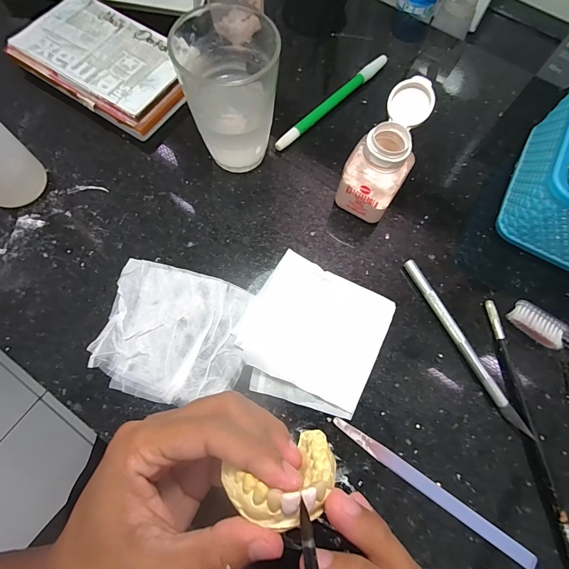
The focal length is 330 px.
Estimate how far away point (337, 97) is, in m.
0.297
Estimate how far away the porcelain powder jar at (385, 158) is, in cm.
24.5
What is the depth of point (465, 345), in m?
0.233
